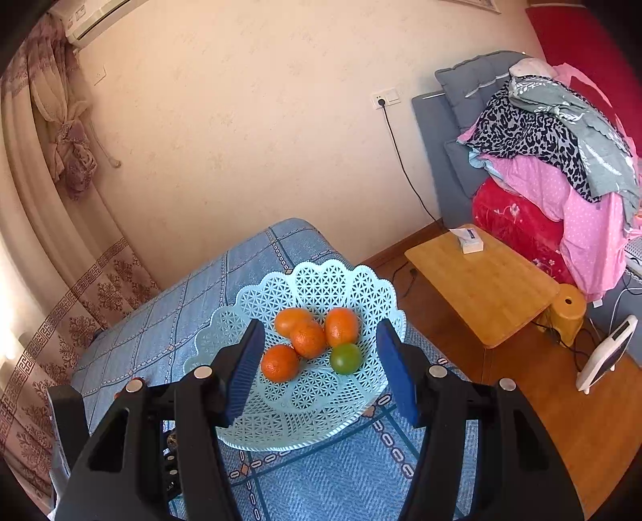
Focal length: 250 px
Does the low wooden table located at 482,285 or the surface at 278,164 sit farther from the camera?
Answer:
surface at 278,164
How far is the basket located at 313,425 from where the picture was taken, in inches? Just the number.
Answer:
6.5
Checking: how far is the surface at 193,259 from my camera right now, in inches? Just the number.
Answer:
46.0
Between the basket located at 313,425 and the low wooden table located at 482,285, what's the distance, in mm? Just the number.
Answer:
784
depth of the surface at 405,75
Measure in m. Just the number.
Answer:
1.025
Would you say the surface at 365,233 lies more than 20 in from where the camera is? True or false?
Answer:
true
